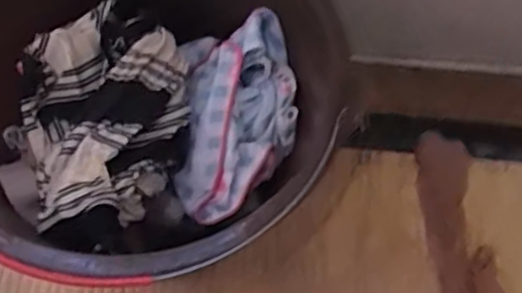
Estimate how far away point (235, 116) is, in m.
0.441
